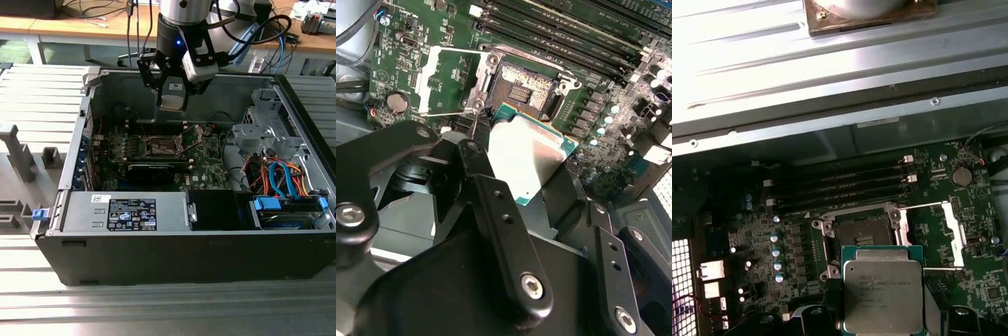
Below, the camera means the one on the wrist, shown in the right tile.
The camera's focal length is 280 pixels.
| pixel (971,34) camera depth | 12.6 inches |
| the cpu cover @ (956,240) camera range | 10.9 inches |
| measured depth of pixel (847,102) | 6.1 inches |
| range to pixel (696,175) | 10.0 inches |
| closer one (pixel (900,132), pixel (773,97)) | Pixel (900,132) |
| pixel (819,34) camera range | 13.6 inches |
